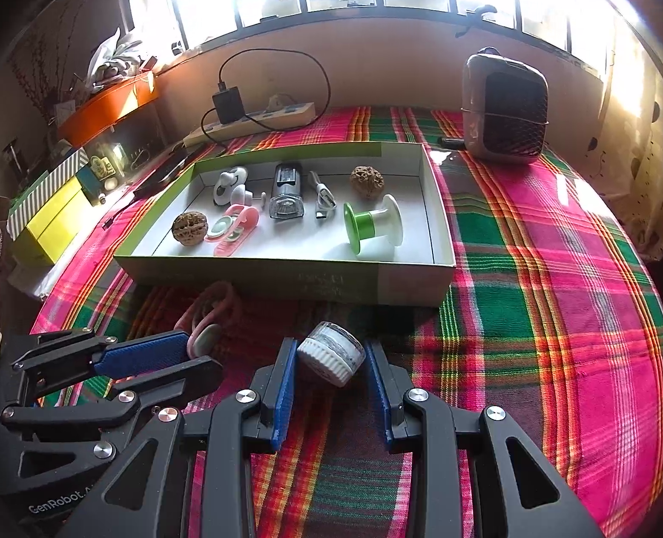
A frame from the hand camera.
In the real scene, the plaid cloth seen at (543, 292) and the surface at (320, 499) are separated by 17.8 cm, point to point.
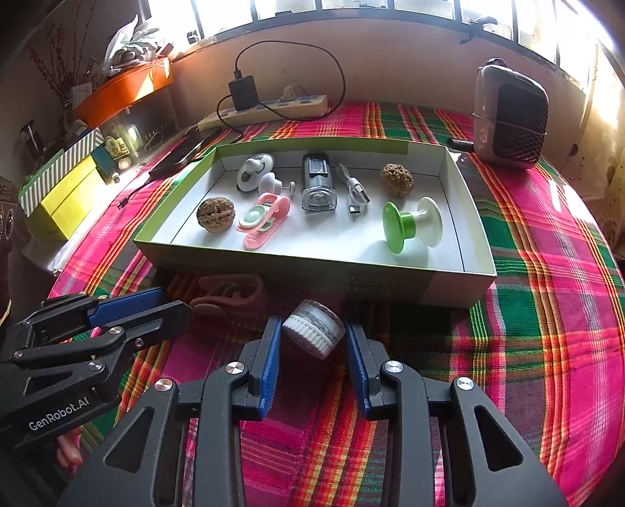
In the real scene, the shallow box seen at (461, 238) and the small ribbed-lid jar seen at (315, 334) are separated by 12.6 cm, point to point.
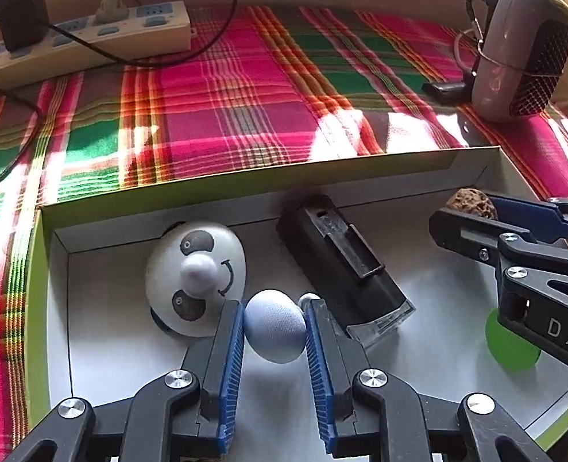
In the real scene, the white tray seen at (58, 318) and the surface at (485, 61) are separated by 32.5 cm, point to point.
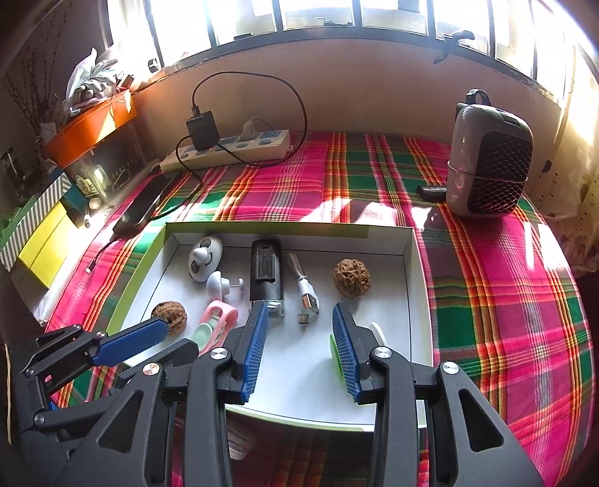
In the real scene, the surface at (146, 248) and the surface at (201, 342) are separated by 18.0 cm, point to point.
